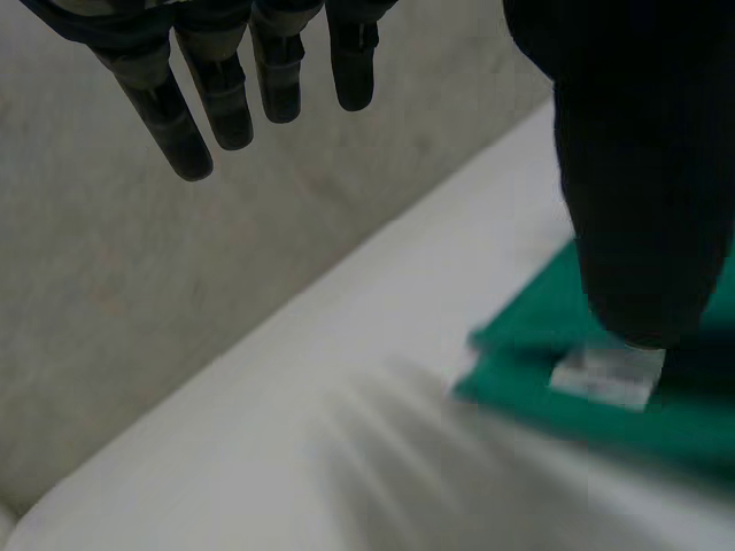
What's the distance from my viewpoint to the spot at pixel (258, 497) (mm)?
From the viewpoint of this photo, the spot at pixel (258, 497) is 311 millimetres away.

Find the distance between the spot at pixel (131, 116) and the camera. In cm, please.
The spot at pixel (131, 116) sits 58.4 centimetres from the camera.

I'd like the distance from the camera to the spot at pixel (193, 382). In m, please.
The spot at pixel (193, 382) has a depth from the camera of 0.623 metres.

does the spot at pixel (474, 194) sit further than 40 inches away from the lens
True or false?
false

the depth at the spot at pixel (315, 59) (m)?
The distance between the lens and the spot at pixel (315, 59) is 0.663 metres.

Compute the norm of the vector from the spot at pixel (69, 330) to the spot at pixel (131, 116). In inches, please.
The distance separating the spot at pixel (69, 330) and the spot at pixel (131, 116) is roughly 11.5 inches.

